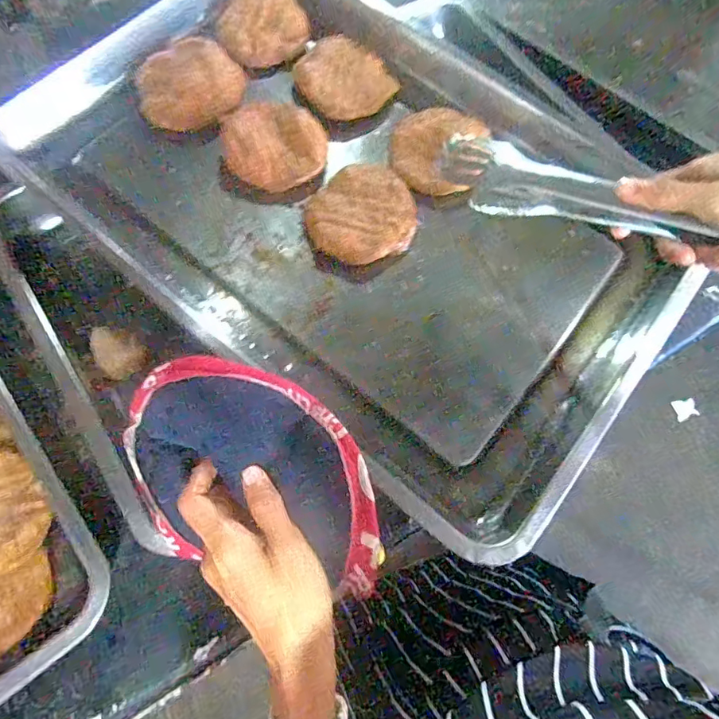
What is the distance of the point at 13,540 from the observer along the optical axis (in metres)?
0.375

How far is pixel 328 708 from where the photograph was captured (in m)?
0.278

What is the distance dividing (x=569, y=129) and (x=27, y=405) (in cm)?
56.4

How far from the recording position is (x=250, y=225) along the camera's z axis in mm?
470

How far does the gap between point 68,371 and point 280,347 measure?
17.8 centimetres

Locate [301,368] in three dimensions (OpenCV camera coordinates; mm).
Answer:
(-49, 8, 421)

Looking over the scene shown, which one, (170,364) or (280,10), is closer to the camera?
(170,364)

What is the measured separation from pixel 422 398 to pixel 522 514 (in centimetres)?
11.8

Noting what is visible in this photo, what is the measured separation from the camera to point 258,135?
0.478 meters

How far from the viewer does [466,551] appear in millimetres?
330

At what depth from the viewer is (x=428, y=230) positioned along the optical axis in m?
0.469

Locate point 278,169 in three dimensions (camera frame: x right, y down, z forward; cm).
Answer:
(-7.8, -18.4, 47.7)

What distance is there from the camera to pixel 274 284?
0.449 metres

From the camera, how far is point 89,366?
439 mm

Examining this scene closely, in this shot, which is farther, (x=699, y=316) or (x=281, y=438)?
(x=699, y=316)

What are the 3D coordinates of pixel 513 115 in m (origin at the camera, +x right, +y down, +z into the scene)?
(0.159, -0.251, 0.510)

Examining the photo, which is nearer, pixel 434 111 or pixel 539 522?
pixel 539 522

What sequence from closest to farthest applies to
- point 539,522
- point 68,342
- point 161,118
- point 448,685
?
point 539,522 < point 448,685 < point 68,342 < point 161,118

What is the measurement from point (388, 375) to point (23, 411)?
0.975 ft

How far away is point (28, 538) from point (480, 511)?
0.346 meters

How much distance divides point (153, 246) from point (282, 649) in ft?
1.142

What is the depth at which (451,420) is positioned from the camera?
408 millimetres

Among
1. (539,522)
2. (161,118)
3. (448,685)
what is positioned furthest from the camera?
(161,118)
